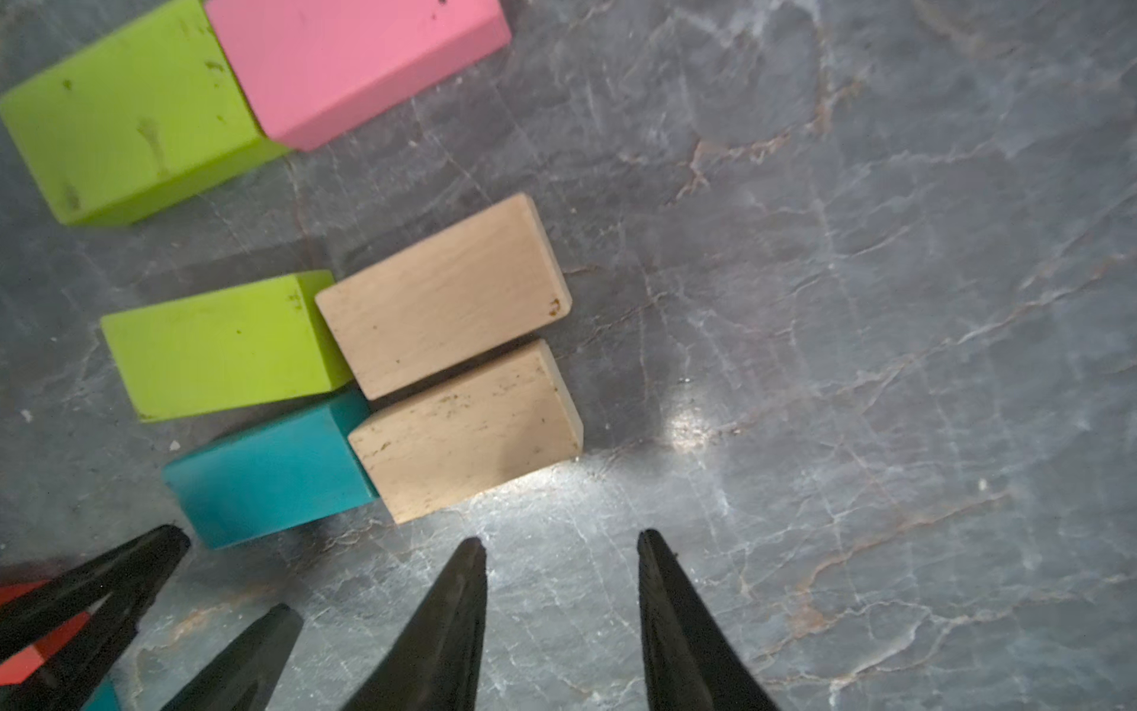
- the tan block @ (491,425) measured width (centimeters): 3
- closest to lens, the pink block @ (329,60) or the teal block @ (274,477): pink block
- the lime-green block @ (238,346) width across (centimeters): 3
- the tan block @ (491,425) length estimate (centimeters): 6
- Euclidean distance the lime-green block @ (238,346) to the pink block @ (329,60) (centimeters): 7
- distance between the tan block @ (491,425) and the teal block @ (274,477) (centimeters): 7
